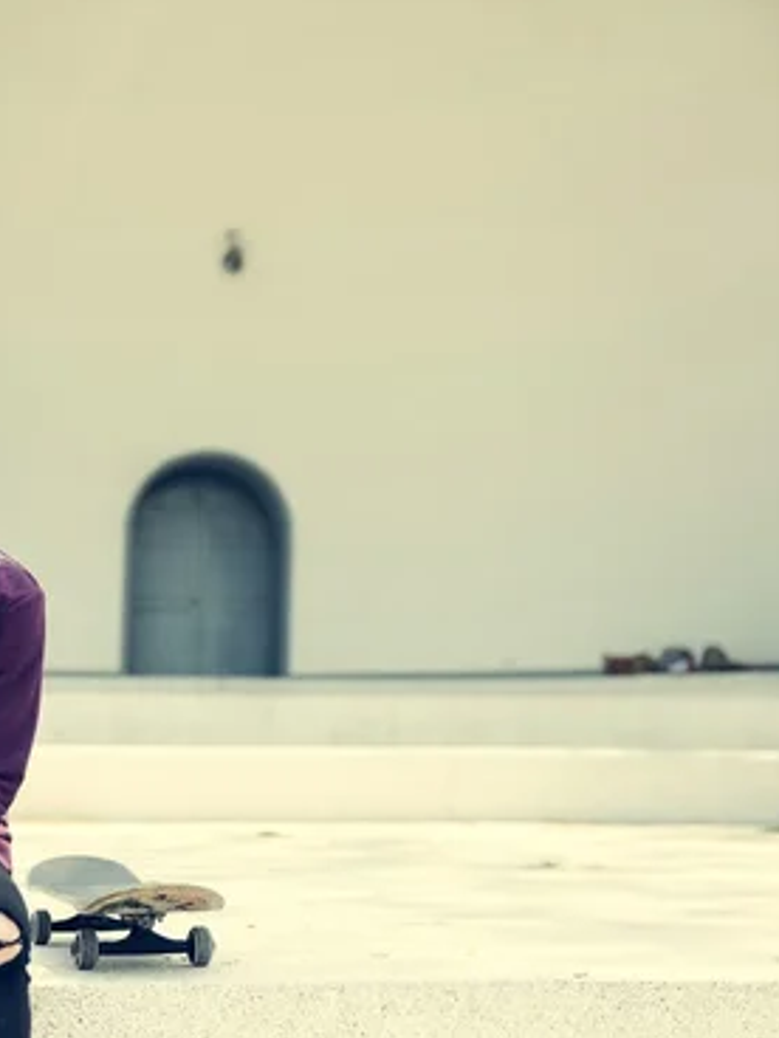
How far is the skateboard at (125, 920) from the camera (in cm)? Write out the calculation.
Edges: (35, 911), (217, 911)
Actual span ≈ 33.8 cm
Span in the image = 217 − 35 = 182 px
Focal length ≈ 1770 px
Distance from the camera = focal length × actual span / span in the image = 1770 × 33.8 / 182 = 328.7 cm
